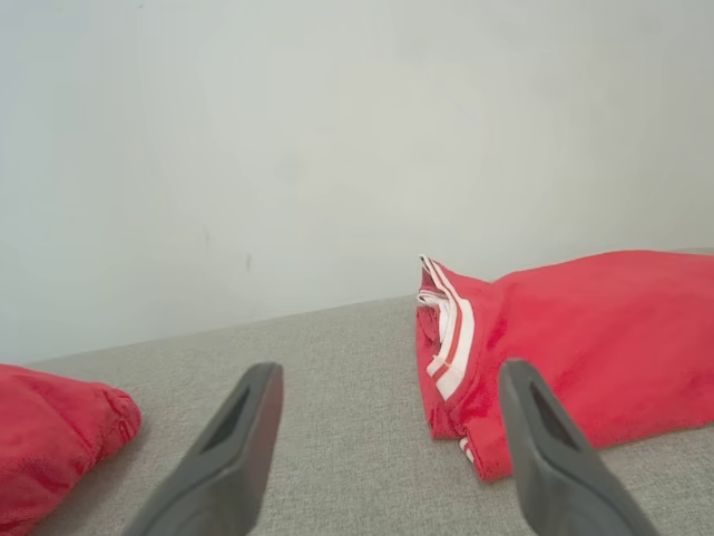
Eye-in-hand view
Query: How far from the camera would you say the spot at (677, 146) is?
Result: 50 cm
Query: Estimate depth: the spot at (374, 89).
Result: 50 cm
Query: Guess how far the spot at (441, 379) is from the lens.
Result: 24 cm
